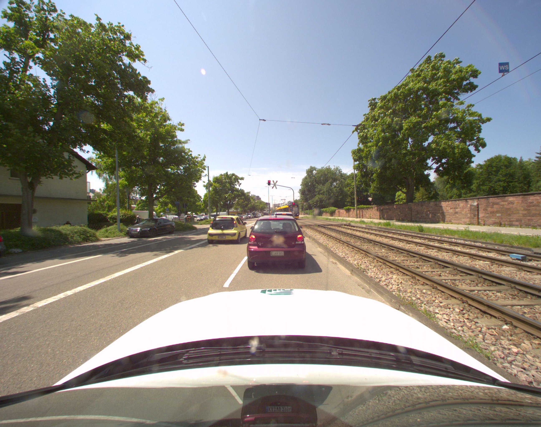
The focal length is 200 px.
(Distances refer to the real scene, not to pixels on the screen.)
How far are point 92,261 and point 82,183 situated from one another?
60.9 ft

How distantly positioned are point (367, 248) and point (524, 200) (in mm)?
11393

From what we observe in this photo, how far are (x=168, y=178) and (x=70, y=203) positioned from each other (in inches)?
356

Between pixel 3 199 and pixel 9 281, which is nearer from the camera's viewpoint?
pixel 9 281

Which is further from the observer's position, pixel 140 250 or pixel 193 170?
pixel 193 170

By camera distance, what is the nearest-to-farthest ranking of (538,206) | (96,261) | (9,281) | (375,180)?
(9,281) → (96,261) → (538,206) → (375,180)

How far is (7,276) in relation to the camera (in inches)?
217

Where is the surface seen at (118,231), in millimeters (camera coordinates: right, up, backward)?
(-12356, -1541, -16037)

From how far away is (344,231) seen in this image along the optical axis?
53.3 ft

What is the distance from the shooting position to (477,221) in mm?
14714

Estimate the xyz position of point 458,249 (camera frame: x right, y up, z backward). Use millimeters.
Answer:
(6425, -1296, -7049)

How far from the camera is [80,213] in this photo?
19.7 m

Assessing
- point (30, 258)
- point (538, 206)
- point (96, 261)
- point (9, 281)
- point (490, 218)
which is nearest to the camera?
point (9, 281)

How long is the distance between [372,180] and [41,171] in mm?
29832

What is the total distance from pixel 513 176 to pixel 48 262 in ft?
281

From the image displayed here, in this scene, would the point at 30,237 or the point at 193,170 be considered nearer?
the point at 30,237

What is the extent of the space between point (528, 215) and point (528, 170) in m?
66.1

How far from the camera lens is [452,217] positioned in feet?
55.6

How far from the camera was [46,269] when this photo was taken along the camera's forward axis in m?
6.16

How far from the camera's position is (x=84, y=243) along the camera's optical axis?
1222 cm

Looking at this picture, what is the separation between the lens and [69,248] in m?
10.7

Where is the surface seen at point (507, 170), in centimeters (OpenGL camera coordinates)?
(6254, 1104, -5439)

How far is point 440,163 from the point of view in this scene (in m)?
24.1
